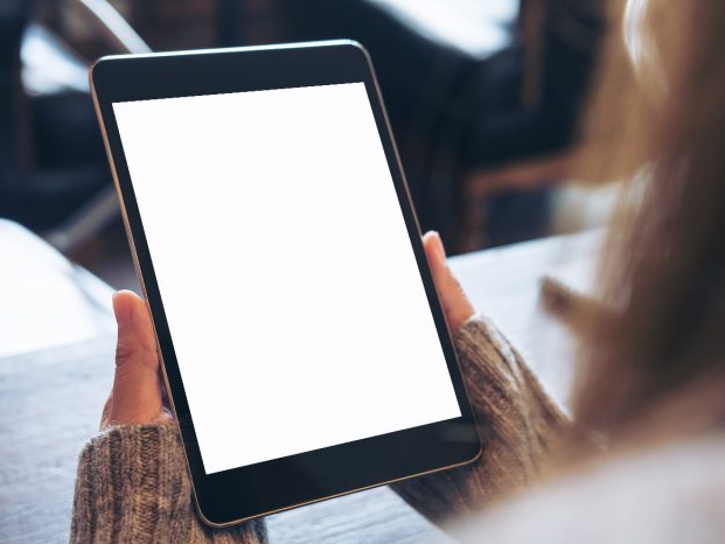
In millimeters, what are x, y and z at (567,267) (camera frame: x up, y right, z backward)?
(1, 55, -253)

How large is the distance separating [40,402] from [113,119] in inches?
9.2

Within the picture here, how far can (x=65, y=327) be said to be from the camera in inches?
28.6

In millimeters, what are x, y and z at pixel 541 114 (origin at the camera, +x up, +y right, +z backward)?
(304, 346, -1836)

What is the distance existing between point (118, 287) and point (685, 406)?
66.2 inches

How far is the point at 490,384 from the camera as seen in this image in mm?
460

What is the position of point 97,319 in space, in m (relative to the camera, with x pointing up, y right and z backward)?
(-0.04, -0.21, -0.74)

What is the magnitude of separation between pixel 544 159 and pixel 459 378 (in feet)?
4.78

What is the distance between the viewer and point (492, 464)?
446 mm

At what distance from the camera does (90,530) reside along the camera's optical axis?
38 cm

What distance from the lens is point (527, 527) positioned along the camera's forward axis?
218 mm

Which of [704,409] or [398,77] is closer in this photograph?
[704,409]

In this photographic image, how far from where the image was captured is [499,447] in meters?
0.45

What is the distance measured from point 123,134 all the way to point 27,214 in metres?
1.32

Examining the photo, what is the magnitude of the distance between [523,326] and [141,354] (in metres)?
0.35

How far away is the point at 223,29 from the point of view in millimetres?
2219

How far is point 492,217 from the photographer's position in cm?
211

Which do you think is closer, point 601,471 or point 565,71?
point 601,471

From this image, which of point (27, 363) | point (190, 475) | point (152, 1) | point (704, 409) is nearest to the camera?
point (704, 409)

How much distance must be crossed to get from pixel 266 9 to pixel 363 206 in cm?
213

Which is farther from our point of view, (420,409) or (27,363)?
(27,363)

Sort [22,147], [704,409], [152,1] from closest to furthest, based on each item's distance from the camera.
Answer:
1. [704,409]
2. [22,147]
3. [152,1]

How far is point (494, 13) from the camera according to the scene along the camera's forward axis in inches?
80.3
